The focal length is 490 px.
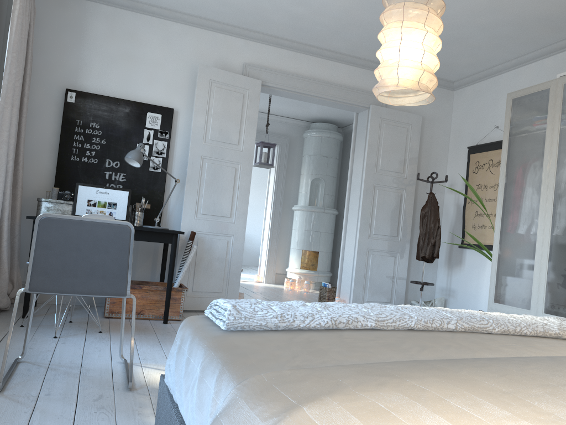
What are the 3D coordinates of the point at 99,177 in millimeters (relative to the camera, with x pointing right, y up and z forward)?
(-1665, 399, 4439)

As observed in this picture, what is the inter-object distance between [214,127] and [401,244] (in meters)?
2.45

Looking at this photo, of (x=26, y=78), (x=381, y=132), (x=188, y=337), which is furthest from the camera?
(x=381, y=132)

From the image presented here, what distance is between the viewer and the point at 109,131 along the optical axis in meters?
4.47

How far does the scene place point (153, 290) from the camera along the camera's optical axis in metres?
4.08

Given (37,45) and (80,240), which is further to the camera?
(37,45)

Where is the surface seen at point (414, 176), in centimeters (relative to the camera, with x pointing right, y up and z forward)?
(150, 51, 558)

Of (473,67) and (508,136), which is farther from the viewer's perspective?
(473,67)

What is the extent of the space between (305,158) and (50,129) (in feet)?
14.7

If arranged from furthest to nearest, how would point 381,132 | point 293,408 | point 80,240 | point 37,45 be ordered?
point 381,132
point 37,45
point 80,240
point 293,408

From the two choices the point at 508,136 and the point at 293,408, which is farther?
the point at 508,136

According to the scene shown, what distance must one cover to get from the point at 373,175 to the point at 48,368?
151 inches

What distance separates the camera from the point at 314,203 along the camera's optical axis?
807 centimetres

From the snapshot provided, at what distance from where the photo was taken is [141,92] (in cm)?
462

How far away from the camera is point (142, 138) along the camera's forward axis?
15.0 feet

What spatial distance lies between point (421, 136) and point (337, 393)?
17.4 feet

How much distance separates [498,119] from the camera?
5143 mm

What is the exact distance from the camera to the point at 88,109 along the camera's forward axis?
14.5 ft

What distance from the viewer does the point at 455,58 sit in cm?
508

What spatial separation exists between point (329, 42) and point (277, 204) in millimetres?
3642

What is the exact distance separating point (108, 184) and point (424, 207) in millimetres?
3216

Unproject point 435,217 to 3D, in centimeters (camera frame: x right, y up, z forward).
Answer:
(162, 4, 520)

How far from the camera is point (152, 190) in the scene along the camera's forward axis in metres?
4.60
